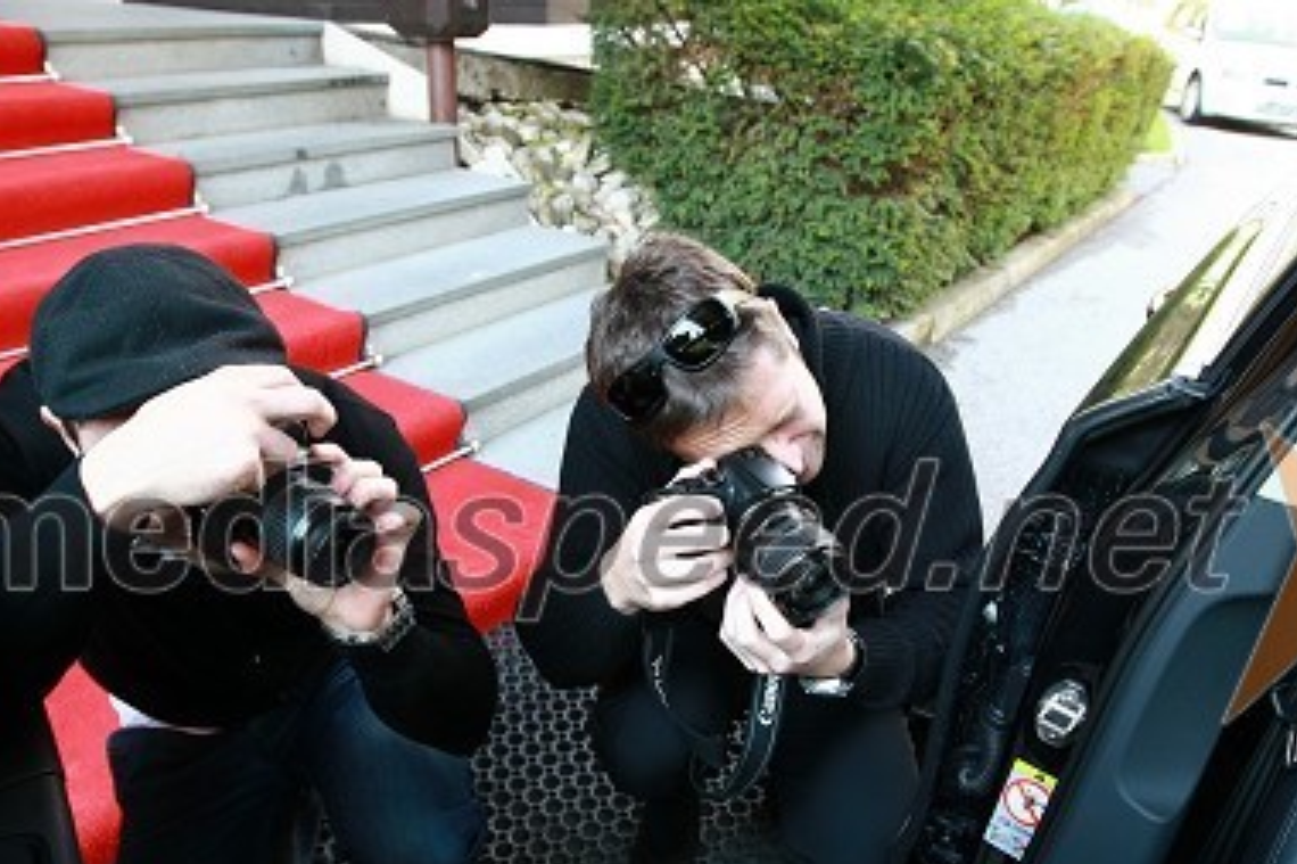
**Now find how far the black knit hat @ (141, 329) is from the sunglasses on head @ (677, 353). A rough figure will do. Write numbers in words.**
forty-five centimetres

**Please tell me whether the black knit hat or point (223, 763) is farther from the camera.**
point (223, 763)

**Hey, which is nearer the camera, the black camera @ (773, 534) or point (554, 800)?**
the black camera @ (773, 534)

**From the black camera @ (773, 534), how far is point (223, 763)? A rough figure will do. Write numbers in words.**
sixty-five centimetres

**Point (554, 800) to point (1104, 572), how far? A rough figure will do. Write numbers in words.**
ninety-three centimetres

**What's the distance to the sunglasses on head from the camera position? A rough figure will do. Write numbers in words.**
one hundred twenty-three centimetres

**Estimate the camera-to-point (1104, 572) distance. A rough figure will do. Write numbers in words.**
one hundred ten centimetres

